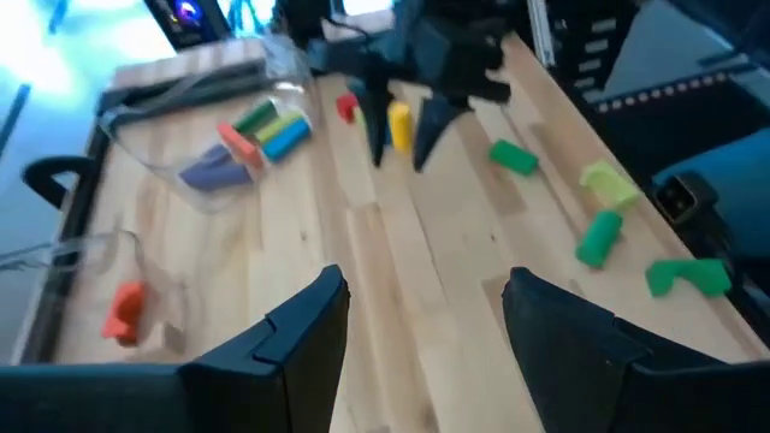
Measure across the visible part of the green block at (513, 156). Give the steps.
Actual span ≈ 6.2 cm
Endpoints: (493, 147), (536, 168)
Span in the image = √((536 - 493)² + (168 - 147)²) = 48 px
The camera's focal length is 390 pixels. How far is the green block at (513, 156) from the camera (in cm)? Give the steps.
Depth = focal length · actual span / span in the image = 390 · 6.2 / 48 = 50.4 cm
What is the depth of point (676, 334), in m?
0.379
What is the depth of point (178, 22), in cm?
190.7
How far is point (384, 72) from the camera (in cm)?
32.7
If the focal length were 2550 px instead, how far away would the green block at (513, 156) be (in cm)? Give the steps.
Depth = focal length · actual span / span in the image = 2550 · 6.2 / 48 = 329.4 cm
